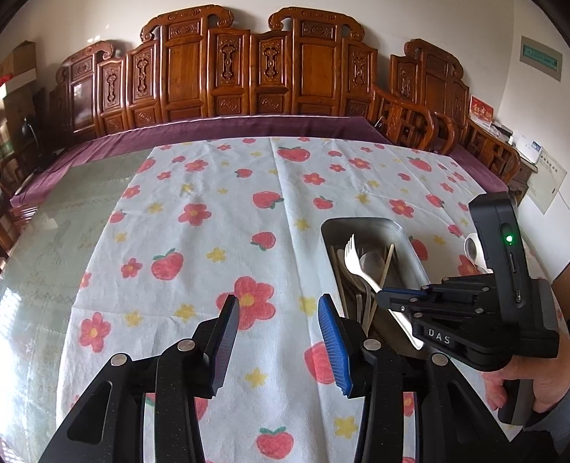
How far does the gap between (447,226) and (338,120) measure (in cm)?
89.5

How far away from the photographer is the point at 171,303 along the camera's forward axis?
0.835 ft

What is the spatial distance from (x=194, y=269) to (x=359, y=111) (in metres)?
1.265

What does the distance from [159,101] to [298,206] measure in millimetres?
1141

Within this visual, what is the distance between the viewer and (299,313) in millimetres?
260

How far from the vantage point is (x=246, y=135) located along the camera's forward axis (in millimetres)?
879

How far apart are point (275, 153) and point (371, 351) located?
522 millimetres

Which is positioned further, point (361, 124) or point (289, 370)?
point (361, 124)

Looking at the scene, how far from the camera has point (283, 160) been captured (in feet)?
1.673

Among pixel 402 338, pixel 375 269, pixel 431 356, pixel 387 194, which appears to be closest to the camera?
pixel 431 356

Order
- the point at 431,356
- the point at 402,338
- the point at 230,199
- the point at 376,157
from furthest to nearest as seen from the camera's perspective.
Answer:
the point at 376,157 → the point at 230,199 → the point at 402,338 → the point at 431,356

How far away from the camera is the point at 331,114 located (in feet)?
3.815

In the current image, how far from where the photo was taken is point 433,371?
0.058 metres

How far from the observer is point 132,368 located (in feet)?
0.197

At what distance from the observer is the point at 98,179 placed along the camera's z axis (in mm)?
455

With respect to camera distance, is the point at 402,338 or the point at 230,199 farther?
the point at 230,199

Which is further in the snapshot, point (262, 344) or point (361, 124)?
point (361, 124)

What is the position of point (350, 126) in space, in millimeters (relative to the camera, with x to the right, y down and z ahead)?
(324, -523, 1049)

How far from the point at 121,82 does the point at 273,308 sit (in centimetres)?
144.9

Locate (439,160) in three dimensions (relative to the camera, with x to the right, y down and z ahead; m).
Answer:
(0.531, -0.248, 0.648)

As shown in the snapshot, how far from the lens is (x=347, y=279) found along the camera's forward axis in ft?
0.929

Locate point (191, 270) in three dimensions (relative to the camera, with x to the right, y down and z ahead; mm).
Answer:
(-124, 51, 292)
